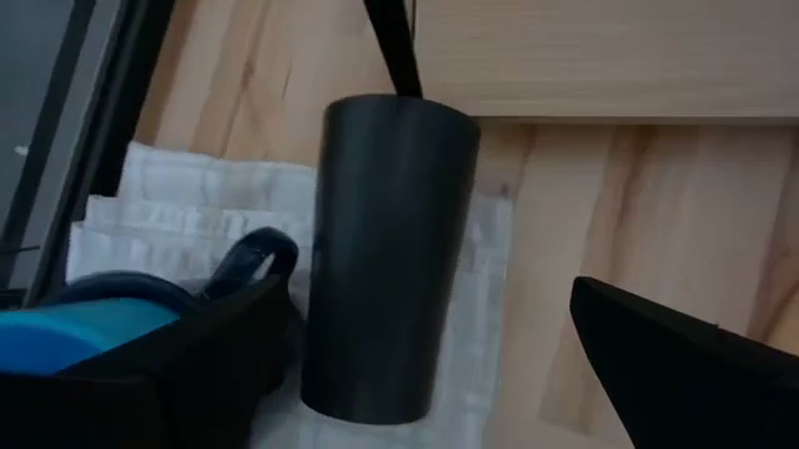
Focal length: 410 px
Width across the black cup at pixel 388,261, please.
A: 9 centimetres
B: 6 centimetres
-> B: 6 centimetres
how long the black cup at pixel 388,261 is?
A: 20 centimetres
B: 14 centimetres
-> B: 14 centimetres
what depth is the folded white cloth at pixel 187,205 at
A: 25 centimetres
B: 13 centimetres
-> A: 25 centimetres
